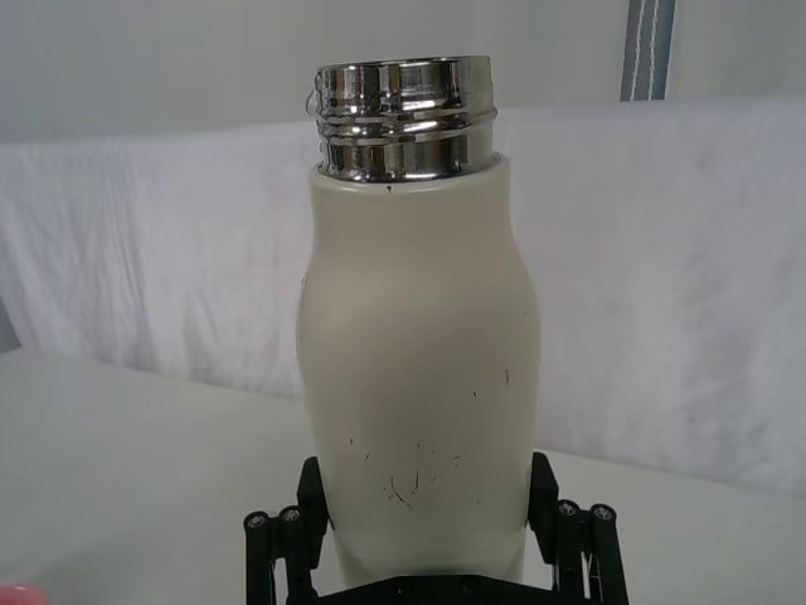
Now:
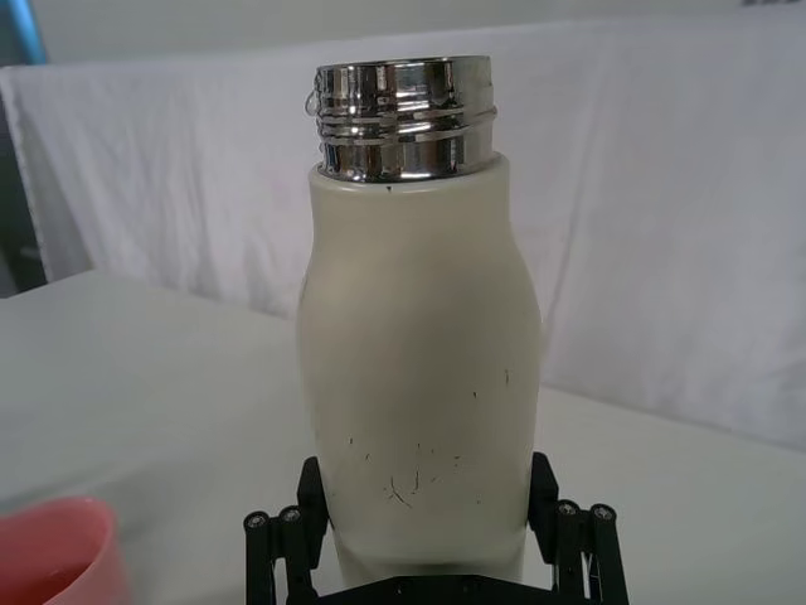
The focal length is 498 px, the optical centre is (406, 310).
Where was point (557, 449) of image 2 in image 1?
hidden
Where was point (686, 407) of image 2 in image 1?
[612, 447]
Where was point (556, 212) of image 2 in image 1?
hidden
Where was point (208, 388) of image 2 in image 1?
[148, 464]
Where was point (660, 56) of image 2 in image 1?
[555, 140]
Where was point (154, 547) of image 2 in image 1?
out of view
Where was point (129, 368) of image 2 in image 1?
[61, 449]
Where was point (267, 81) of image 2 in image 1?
[206, 161]
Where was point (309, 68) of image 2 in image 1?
[246, 149]
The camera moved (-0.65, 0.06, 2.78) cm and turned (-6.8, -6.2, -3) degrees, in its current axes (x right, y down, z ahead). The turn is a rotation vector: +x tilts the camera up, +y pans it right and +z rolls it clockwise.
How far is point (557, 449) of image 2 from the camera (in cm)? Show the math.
Match in image 1: hidden, so can't triangulate
Depth ≈ 39.8 cm
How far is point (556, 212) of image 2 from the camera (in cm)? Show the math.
Match in image 1: hidden, so can't triangulate
Depth ≈ 46.2 cm
